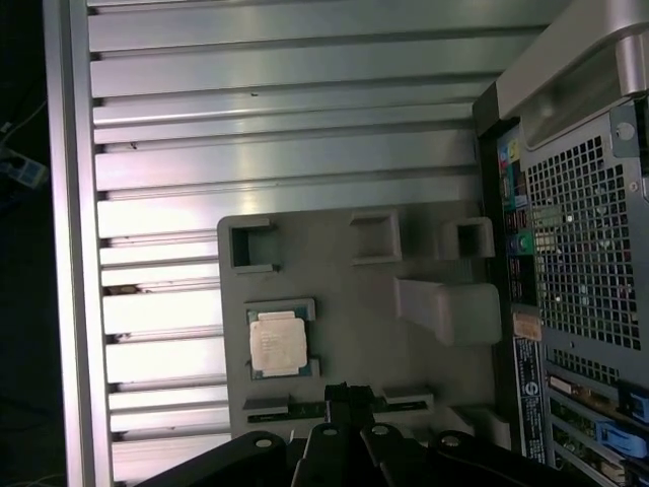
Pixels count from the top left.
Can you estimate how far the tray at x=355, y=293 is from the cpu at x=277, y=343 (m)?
~0.073m
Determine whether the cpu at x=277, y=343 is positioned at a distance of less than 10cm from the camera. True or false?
False
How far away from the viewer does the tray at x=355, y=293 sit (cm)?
It's 32.7cm away.
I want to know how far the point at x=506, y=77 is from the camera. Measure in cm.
The camera is 27.1cm from the point at x=506, y=77.
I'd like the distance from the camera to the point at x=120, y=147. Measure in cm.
Close to 33.5cm.
